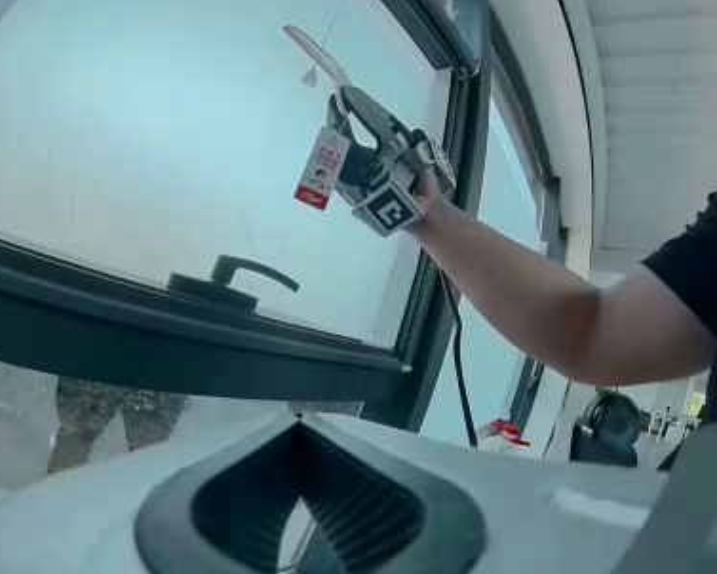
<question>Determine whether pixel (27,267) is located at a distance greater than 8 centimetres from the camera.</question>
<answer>Yes</answer>
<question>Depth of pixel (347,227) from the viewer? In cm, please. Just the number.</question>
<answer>50.6</answer>
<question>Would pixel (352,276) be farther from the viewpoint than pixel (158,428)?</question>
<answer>Yes</answer>
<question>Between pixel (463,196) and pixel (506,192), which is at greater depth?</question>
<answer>pixel (506,192)</answer>
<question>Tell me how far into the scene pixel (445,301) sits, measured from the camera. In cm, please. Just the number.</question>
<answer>60.6</answer>
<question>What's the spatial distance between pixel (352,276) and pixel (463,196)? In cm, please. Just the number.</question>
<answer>32.3</answer>
